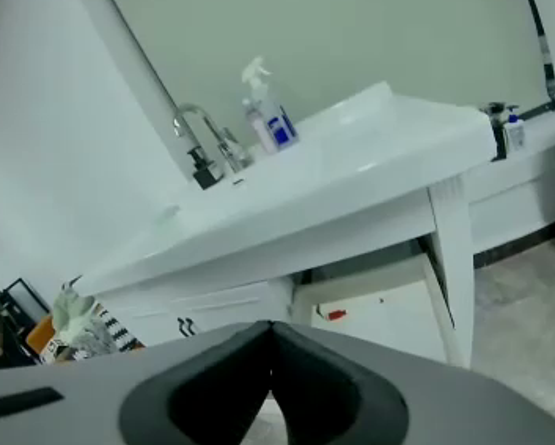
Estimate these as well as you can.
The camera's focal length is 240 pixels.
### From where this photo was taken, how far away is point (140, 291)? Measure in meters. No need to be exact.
0.55 meters.

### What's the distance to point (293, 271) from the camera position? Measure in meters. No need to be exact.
0.40 meters.

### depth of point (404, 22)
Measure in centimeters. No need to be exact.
61 centimeters.

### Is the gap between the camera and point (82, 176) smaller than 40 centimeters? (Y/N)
N.

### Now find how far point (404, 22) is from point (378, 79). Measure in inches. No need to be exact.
9 inches.

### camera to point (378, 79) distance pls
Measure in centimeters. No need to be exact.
75 centimeters.

